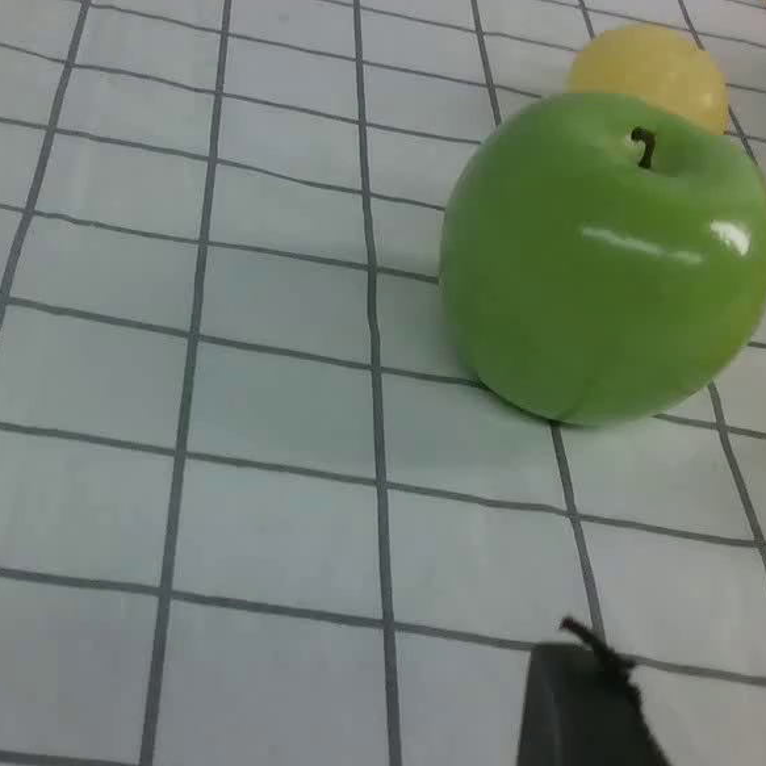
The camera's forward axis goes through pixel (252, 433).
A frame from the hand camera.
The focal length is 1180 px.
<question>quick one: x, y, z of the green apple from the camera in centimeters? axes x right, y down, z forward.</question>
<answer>(7.9, -4.8, 26.3)</answer>
